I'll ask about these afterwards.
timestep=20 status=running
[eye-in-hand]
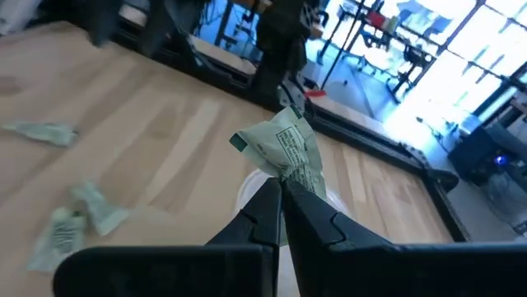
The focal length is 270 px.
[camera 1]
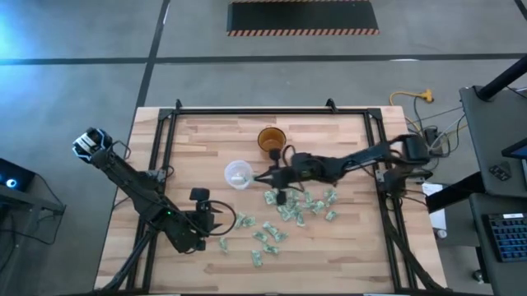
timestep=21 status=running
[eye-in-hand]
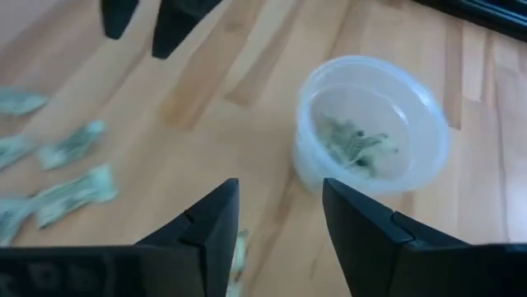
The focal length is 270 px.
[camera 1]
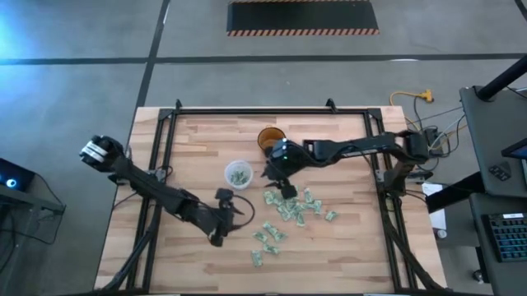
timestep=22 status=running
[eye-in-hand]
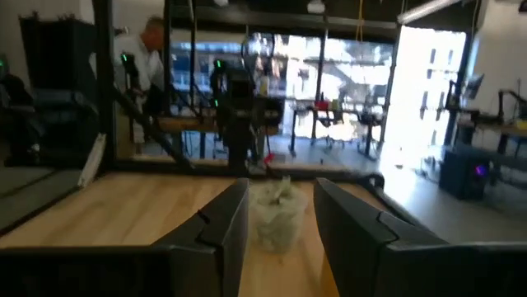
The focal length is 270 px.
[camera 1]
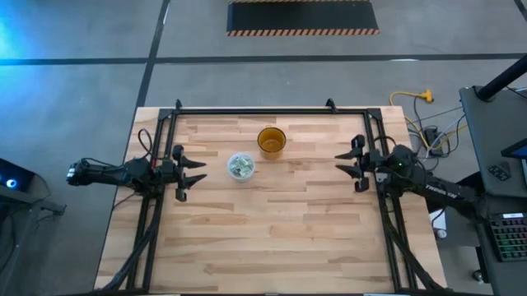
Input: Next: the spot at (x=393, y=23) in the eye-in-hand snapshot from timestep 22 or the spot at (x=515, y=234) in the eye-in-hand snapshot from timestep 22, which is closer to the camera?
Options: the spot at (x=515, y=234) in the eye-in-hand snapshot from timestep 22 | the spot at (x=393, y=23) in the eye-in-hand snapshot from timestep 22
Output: the spot at (x=515, y=234) in the eye-in-hand snapshot from timestep 22
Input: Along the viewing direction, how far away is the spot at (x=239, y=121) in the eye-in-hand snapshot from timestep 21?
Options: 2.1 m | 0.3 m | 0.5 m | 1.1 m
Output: 0.3 m
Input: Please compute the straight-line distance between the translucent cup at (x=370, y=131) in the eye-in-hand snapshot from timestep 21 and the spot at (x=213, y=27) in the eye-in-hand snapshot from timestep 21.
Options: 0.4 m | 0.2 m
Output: 0.2 m
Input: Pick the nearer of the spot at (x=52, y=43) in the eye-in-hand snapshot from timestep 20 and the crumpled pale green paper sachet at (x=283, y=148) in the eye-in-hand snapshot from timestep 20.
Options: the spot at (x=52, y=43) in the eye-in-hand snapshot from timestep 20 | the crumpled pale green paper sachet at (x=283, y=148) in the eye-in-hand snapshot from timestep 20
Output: the crumpled pale green paper sachet at (x=283, y=148) in the eye-in-hand snapshot from timestep 20
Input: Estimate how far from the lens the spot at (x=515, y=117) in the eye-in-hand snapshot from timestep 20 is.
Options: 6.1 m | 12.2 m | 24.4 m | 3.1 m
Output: 3.1 m
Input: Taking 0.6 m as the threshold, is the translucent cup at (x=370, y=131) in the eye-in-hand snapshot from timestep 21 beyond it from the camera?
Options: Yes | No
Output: No
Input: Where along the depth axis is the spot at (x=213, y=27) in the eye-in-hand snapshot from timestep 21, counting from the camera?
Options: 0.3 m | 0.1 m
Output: 0.3 m
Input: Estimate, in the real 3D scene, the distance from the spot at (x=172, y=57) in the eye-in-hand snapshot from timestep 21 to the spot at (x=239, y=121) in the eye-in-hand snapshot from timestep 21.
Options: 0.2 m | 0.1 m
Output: 0.1 m
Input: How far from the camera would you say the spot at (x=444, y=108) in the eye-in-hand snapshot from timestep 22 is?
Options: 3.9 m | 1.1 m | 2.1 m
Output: 3.9 m
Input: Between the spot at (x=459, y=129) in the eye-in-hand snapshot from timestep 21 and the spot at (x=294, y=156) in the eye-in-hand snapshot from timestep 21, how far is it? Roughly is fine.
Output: 0.2 m
